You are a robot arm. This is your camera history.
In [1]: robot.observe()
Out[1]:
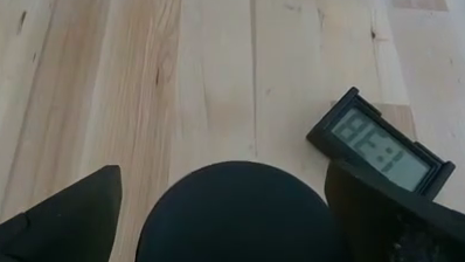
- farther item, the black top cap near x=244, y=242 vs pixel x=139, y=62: pixel x=139, y=62
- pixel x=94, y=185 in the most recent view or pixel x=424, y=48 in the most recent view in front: pixel x=94, y=185 in the most recent view
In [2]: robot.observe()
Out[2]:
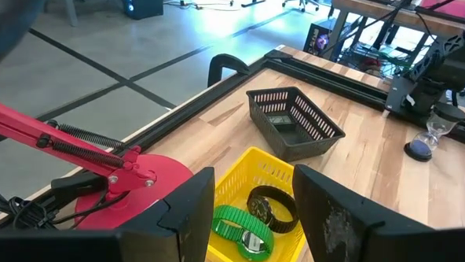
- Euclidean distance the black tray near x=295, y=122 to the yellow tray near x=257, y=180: 7.1 inches
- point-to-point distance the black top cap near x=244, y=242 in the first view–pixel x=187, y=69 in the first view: 5.7 inches
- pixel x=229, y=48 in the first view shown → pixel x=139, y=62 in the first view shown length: 2.1 inches
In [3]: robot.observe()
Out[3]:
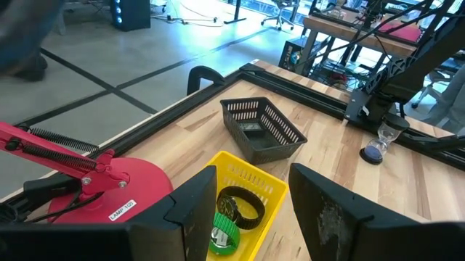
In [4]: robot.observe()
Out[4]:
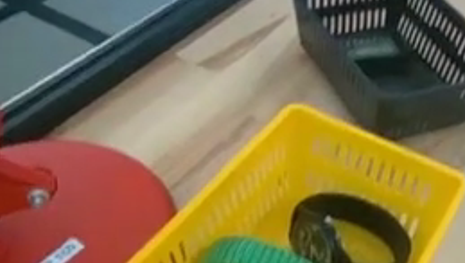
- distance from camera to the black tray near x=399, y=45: 18.9 inches
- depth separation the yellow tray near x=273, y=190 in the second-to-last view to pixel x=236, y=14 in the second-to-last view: 162.8 inches
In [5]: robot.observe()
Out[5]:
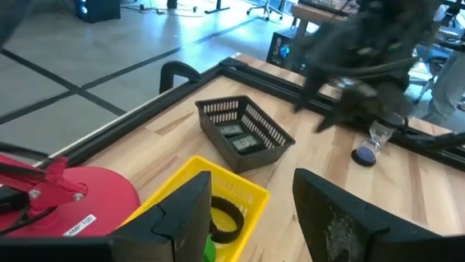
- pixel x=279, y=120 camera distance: 22.7 inches
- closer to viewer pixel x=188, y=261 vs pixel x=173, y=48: pixel x=188, y=261
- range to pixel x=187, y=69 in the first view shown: 8.4 inches
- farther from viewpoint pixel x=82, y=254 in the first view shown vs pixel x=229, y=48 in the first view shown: pixel x=229, y=48 in the first view shown
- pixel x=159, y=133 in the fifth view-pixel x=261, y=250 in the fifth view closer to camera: pixel x=261, y=250 in the fifth view
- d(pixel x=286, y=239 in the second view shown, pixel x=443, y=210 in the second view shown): 10.2 inches
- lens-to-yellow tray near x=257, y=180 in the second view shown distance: 14.3 inches
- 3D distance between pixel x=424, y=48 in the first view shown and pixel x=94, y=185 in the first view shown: 9.0 inches
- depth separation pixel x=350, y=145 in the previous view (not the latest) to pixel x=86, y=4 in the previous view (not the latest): 74.2 inches
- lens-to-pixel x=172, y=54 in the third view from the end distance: 112.3 inches
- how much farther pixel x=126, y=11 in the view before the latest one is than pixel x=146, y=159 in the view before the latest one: 70.3 inches
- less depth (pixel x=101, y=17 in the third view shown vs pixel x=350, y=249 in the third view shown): pixel x=350, y=249 in the third view shown
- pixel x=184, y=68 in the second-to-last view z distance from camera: 18.4 inches
